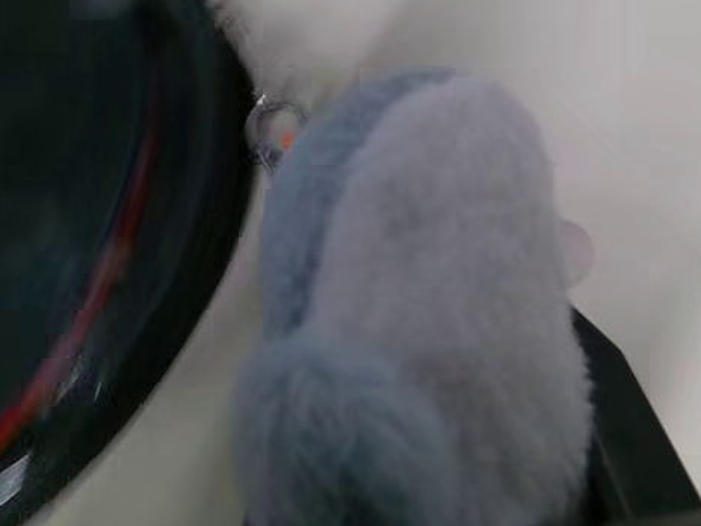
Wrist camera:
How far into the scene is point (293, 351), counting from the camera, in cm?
The depth is 6.7 centimetres.

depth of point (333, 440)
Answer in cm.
6.3 centimetres or so.

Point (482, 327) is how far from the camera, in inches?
Approximately 2.4 inches.

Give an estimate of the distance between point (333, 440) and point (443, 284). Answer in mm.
20 millimetres

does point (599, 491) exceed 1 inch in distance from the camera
yes

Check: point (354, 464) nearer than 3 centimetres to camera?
no

